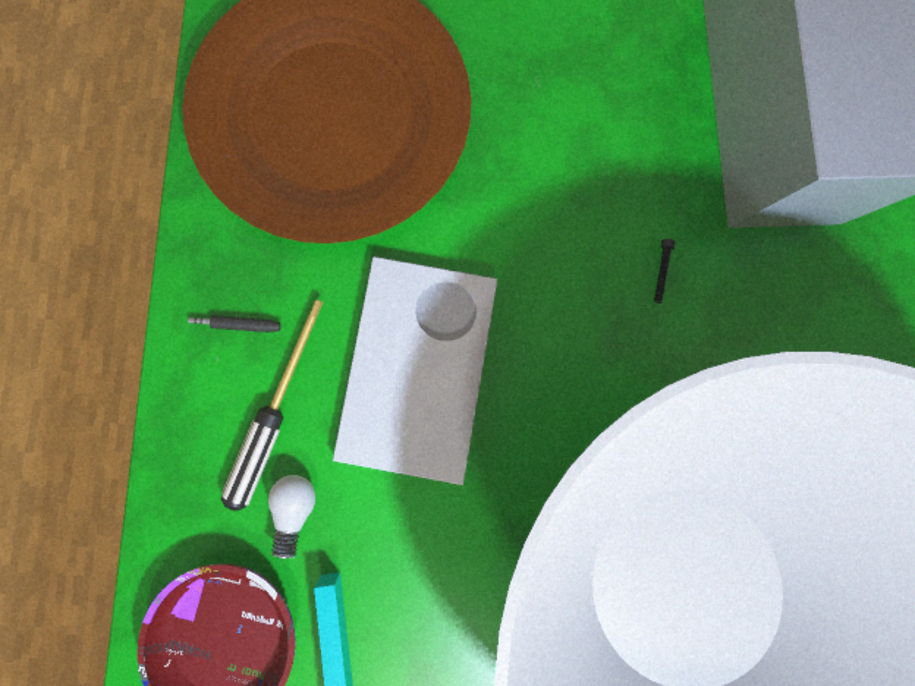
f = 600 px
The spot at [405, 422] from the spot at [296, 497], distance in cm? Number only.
7.1
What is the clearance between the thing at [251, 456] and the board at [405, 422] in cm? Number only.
2.4
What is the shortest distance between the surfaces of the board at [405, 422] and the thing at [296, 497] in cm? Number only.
1.7
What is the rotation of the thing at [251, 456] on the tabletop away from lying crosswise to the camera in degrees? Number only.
69
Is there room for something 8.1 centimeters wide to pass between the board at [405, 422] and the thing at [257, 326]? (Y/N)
N
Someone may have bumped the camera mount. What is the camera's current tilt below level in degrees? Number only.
84
